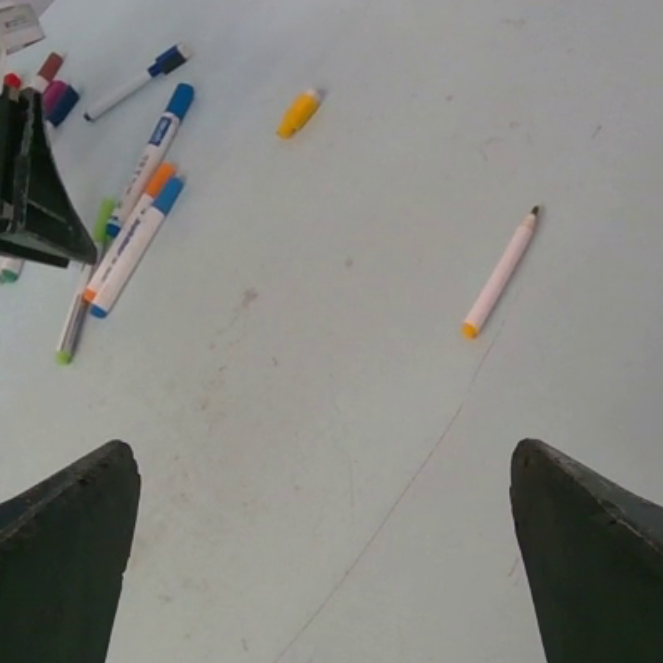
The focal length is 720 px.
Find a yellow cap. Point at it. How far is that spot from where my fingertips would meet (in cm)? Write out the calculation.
Where the fingertips would meet: pixel (321, 454), depth ~ 14.9 cm
Yellow cap: pixel (306, 104), depth ~ 52.0 cm
Forward = object depth - fingertip depth = 52.0 - 14.9 = 37.1 cm
Right of the fingertips ~ -1.3 cm
Down from the fingertips ~ -20.9 cm
Straight-line distance = sqrt(forward**2 + right**2 + down**2) = sqrt(37.1**2 + (-1.3)**2 + (-20.9)**2) = 42.6 cm
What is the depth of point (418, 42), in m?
0.513
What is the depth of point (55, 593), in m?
0.104
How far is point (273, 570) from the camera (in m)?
0.386
